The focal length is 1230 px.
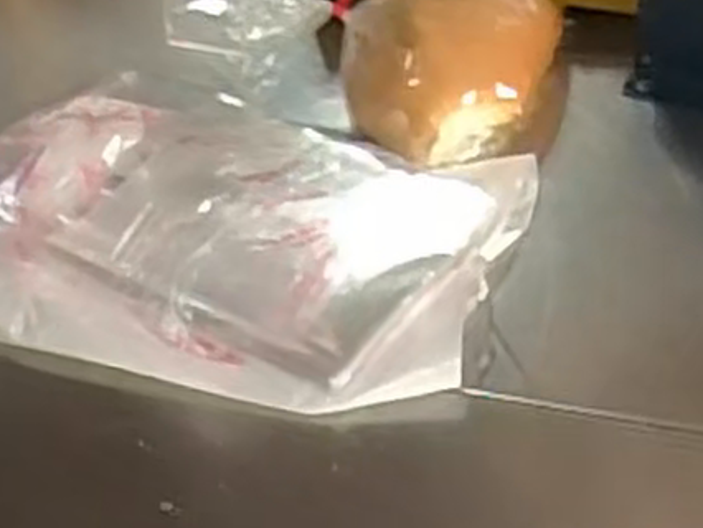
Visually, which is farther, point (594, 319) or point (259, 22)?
point (259, 22)

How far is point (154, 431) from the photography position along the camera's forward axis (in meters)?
0.700

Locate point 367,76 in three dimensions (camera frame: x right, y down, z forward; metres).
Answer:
(0.011, -0.125, 0.833)

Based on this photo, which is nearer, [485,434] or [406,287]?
[485,434]

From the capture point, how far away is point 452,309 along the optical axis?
0.708 metres

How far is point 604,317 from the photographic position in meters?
0.730

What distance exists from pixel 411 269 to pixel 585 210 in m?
0.129

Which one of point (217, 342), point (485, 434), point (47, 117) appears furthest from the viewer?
point (47, 117)

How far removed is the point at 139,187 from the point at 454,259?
23.2 cm

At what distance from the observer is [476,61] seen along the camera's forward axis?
2.644 ft

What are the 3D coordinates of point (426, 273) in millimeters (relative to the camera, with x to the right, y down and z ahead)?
(46, 6, 749)

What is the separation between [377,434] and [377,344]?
57 mm

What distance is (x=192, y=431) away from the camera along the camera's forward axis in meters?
0.698

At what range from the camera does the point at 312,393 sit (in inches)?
27.45

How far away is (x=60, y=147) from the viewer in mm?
836

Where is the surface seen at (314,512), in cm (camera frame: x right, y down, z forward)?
(-2.0, 13.1, 64.4)

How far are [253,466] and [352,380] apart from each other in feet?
0.236

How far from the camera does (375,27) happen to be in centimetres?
82.9

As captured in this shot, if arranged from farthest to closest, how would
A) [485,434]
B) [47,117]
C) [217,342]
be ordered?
[47,117] > [217,342] > [485,434]

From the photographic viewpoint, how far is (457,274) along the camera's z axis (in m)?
0.734

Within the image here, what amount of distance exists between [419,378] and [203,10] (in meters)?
0.314

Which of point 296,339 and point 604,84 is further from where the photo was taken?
point 604,84

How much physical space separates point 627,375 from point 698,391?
0.045m
